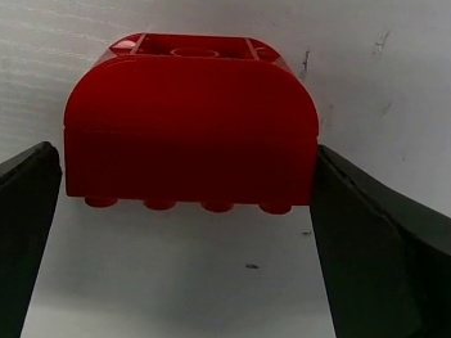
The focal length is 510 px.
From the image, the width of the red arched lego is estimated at 6.2 centimeters.
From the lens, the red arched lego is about 12.2 centimeters away.
